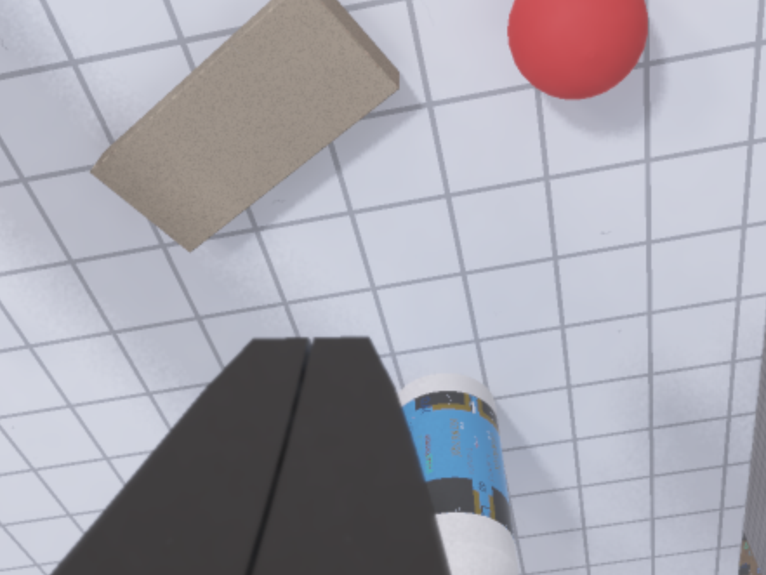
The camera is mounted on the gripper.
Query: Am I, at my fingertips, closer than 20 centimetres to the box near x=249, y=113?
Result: no
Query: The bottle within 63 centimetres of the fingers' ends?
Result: yes
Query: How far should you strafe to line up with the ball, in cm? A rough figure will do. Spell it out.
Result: right by seven centimetres
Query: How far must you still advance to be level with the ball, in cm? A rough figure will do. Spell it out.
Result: twenty centimetres
